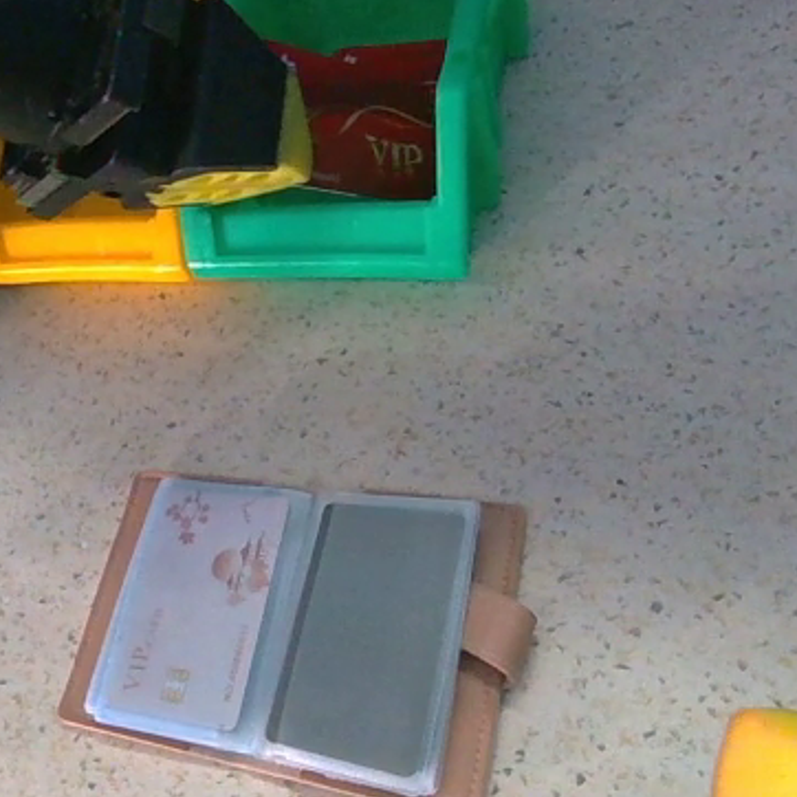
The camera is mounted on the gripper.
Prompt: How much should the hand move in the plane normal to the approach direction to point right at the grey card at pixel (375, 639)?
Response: 3.2 cm right, 11.2 cm down

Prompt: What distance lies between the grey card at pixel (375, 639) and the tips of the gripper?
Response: roughly 19.4 cm

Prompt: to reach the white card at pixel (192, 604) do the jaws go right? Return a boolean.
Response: false

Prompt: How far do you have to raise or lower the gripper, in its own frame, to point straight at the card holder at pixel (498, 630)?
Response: 10.1 cm down

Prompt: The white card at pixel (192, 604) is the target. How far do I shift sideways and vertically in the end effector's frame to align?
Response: 3.1 cm left, 12.3 cm down

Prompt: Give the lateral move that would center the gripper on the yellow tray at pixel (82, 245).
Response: 8.9 cm left

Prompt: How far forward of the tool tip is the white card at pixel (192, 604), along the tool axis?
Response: roughly 18.8 cm

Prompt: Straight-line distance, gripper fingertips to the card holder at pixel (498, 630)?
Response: roughly 19.1 cm

